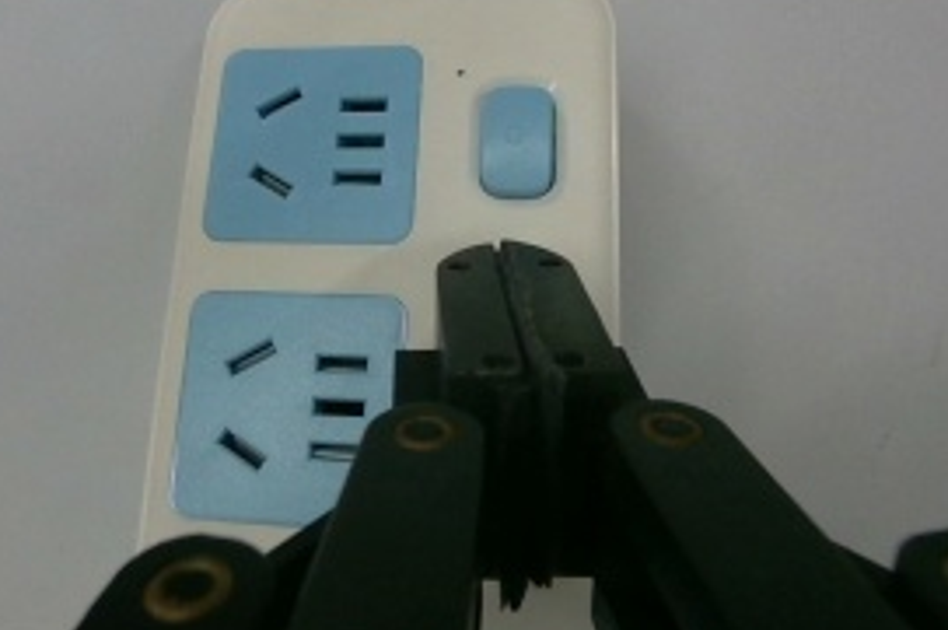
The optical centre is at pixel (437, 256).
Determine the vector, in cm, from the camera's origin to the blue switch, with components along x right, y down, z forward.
(1.2, -2.3, 11.8)
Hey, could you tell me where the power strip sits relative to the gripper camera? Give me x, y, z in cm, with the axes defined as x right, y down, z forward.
(-0.5, -2.0, 12.1)
